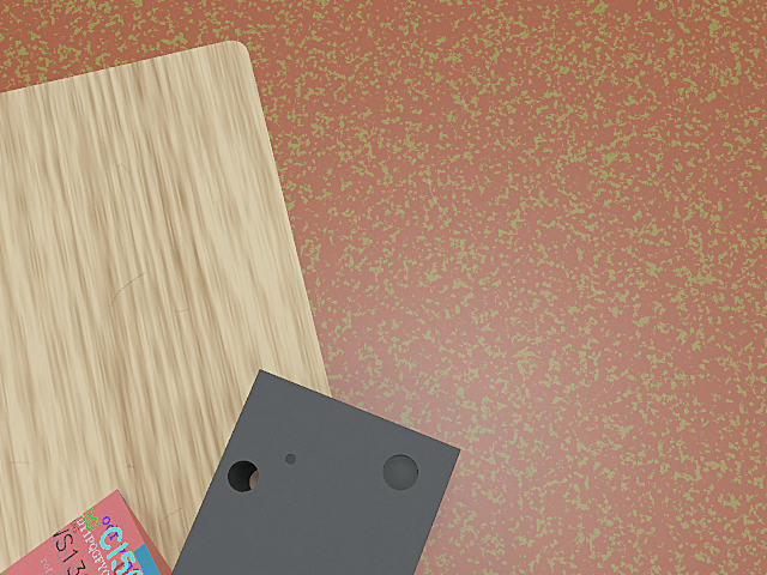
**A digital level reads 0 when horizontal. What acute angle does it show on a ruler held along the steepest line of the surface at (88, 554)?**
28°

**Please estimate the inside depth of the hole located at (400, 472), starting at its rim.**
7 mm

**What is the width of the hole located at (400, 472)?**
15 mm

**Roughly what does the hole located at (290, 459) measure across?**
5 mm

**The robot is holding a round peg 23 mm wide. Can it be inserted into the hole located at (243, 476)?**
No

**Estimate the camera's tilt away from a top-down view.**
13°

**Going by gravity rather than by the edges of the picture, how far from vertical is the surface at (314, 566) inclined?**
90°

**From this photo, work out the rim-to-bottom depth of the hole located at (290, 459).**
3 mm

